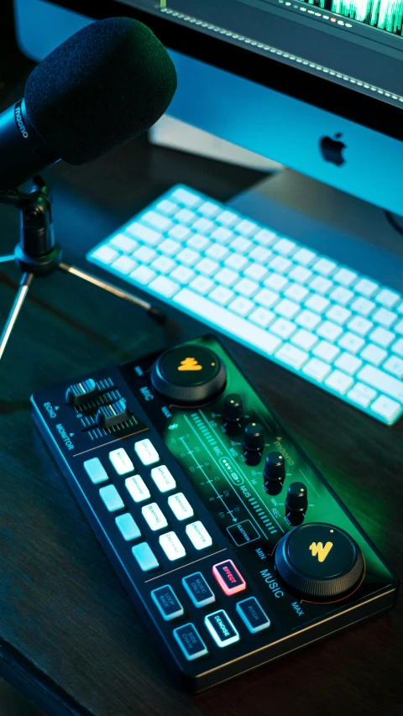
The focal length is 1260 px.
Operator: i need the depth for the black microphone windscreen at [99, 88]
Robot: It's roughly 67.9 cm from the lens.
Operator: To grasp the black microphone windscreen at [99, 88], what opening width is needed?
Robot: 6.4 cm, roughly.
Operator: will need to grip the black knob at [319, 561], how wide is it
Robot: 4.7 cm
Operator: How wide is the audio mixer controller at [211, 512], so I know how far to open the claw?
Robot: Somewhere near 12.2 cm.
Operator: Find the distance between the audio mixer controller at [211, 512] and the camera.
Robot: 69.8 cm, roughly.
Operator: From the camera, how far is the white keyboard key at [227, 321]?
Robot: 82.9 cm, roughly.
